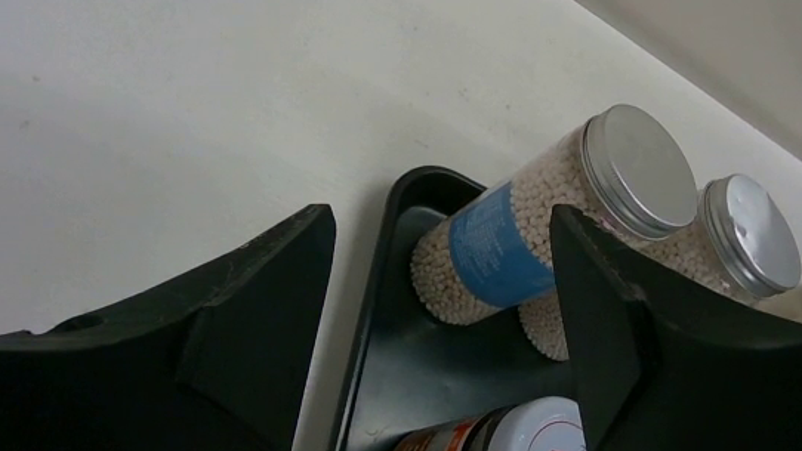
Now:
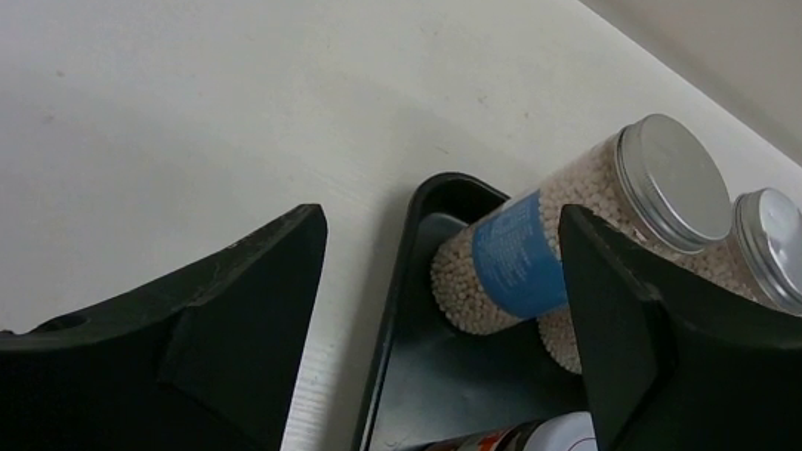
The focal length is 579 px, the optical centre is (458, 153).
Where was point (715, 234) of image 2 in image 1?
[680, 221]
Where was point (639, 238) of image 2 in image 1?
[607, 227]
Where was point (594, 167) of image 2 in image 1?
[561, 158]
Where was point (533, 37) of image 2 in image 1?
[514, 30]
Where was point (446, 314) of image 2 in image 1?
[426, 305]
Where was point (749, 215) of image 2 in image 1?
[717, 201]
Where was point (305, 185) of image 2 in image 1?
[286, 182]
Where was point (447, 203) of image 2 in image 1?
[427, 196]
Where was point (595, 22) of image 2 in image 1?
[578, 13]
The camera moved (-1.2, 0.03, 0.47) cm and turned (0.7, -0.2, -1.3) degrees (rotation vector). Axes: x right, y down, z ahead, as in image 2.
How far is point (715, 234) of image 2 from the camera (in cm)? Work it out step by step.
Same point in image 1: (680, 221)
Lens distortion: small
Corrected for the turn = (680, 221) rotated by (-0.7, 0.2, 1.3) degrees = (681, 233)
Parallax in x = 681 - 715 = -34 px
Pixels from centre = 681 - 458 = 223 px
Depth = (focal length * move right - pixels from centre * move ahead) / parallax = (579 * (-1.2) - 223 * 0.47) / (-34) = (-694.8 - 104.81) / (-34) = -799.61 / (-34) = 23.5 cm
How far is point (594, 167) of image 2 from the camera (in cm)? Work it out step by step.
Same point in image 1: (561, 158)
Lens distortion: small
Corrected for the turn = (561, 158) rotated by (-0.7, 0.2, 1.3) degrees = (563, 167)
Parallax in x = 563 - 594 = -31 px
Pixels from centre = 563 - 458 = 105 px
Depth = (focal length * move right - pixels from centre * move ahead) / parallax = (579 * (-1.2) - 105 * 0.47) / (-31) = (-694.8 - 49.35) / (-31) = -744.15 / (-31) = 24.0 cm
